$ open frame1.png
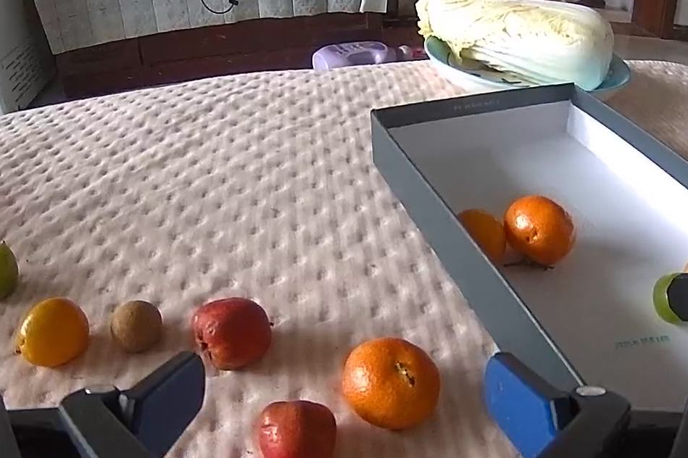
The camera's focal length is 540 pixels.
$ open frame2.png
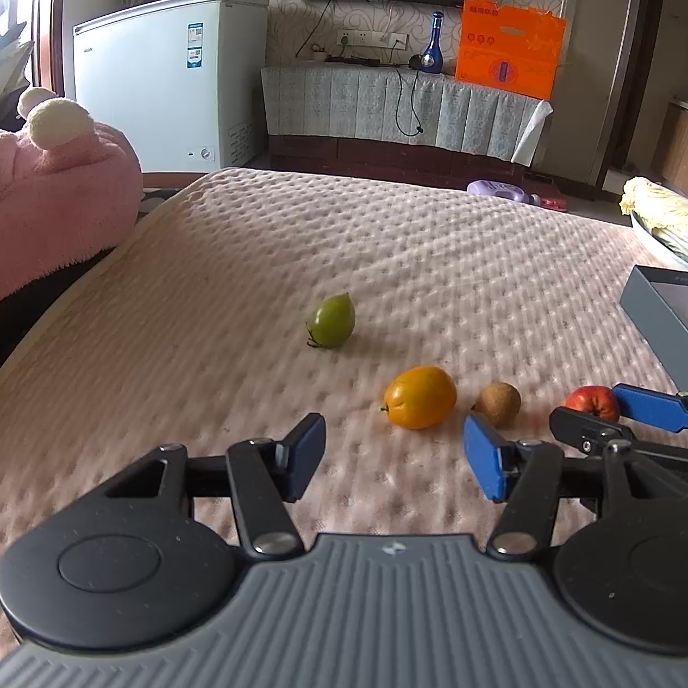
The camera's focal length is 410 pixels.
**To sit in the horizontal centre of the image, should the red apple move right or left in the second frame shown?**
Left.

